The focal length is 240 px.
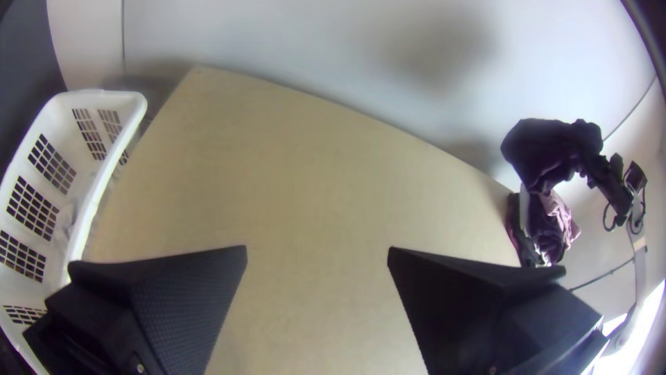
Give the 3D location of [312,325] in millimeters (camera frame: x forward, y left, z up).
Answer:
(298, 5, -186)

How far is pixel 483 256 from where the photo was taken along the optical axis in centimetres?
48.0

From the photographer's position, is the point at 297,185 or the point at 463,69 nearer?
the point at 297,185

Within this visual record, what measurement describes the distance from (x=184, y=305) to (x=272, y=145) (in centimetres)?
38.6

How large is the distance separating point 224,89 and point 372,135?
13.58 inches

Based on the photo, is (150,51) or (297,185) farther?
(150,51)

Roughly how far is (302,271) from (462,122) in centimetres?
67.6

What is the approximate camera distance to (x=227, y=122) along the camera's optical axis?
1.355ft

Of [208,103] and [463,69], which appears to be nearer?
[208,103]

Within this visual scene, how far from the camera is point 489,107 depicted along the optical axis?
573 millimetres

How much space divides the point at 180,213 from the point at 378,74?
56.0cm

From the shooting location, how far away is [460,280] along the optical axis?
0.189 feet

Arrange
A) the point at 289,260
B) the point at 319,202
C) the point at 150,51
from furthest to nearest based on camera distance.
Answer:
the point at 150,51 → the point at 319,202 → the point at 289,260

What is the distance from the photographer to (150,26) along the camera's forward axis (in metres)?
0.432

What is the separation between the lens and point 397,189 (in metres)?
0.475

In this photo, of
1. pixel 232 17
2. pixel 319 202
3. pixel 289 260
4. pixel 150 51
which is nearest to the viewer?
pixel 289 260

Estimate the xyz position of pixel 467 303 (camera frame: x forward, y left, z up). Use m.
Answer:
(0.053, -0.043, -0.032)

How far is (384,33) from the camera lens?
0.460 m

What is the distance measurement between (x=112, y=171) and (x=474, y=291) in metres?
0.440

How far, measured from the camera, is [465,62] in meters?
0.471

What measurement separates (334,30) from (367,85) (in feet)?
0.612

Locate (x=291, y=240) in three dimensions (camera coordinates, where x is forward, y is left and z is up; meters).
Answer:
(0.350, 0.037, -0.072)

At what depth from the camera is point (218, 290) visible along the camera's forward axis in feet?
0.255
